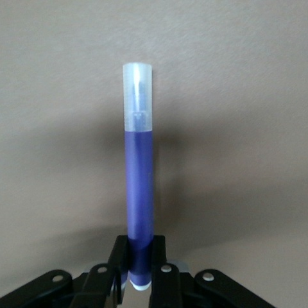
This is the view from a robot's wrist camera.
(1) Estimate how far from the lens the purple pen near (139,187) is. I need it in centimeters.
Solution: 13.3 centimeters
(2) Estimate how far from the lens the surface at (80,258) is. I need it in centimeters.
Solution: 16.6 centimeters
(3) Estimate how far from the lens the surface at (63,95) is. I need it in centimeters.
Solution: 14.3 centimeters
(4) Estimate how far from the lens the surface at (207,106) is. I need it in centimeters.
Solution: 14.4 centimeters
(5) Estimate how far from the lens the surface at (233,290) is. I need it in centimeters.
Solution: 9.9 centimeters
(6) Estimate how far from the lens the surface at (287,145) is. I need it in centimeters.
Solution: 14.9 centimeters
